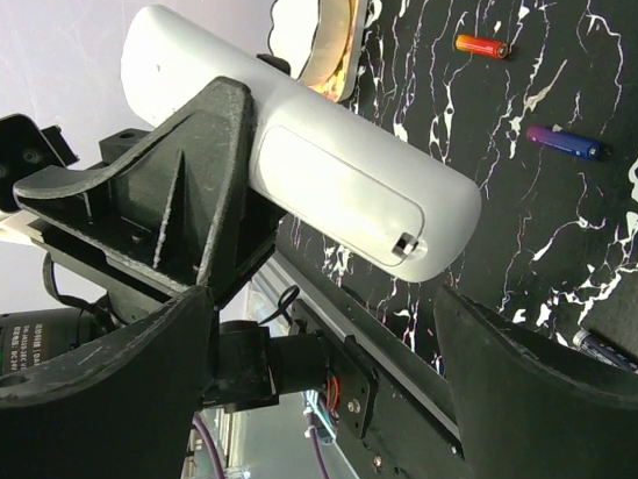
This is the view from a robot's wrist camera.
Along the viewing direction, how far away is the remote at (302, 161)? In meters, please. 0.150 meters or so.
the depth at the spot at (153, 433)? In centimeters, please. It's 9.9 centimeters away.
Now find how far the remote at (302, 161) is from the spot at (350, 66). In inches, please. 13.9 inches
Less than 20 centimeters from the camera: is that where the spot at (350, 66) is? No
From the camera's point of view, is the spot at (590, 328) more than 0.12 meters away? Yes
